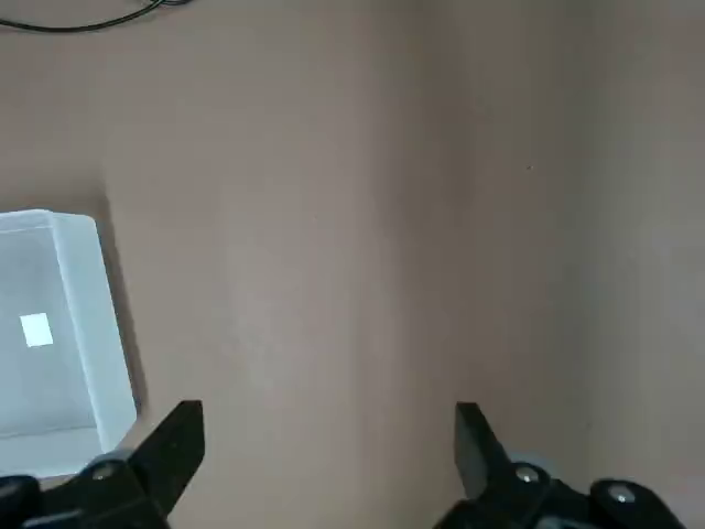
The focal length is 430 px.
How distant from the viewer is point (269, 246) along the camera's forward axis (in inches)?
23.18

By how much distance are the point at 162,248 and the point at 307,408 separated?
305mm

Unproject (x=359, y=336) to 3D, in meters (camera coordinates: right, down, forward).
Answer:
(0.007, 0.094, 0.610)

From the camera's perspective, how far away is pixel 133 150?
566mm

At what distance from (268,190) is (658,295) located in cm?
57.5

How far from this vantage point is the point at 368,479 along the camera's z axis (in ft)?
2.102

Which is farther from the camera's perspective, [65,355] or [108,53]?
[65,355]

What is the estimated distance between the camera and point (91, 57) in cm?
54.9

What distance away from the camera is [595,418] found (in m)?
0.636

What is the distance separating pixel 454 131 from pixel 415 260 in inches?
7.15

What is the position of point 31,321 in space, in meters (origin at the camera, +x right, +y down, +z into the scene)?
(-0.449, 0.070, 0.589)

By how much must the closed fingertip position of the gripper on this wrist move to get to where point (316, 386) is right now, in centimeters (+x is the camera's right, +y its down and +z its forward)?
(-4.6, 11.7, 46.2)

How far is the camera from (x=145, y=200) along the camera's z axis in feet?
1.889

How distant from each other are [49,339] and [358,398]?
1.456ft

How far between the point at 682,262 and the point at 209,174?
675 mm

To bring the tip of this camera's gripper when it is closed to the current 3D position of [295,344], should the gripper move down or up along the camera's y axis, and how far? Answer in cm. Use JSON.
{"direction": "down", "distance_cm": 5.4}

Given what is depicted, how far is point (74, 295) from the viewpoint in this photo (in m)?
0.498

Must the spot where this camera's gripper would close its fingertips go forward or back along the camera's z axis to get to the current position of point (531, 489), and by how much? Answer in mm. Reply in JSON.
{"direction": "back", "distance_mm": 66}

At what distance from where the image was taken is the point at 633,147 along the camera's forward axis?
1.912 ft

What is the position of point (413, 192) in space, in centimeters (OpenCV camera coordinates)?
(8.1, -10.7, 58.4)

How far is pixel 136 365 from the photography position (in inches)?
23.89

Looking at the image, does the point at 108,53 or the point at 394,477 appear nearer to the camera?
the point at 108,53

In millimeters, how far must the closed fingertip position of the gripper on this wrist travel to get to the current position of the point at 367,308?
449

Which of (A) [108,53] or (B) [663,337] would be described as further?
(B) [663,337]

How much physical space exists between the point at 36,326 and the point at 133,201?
0.739 ft
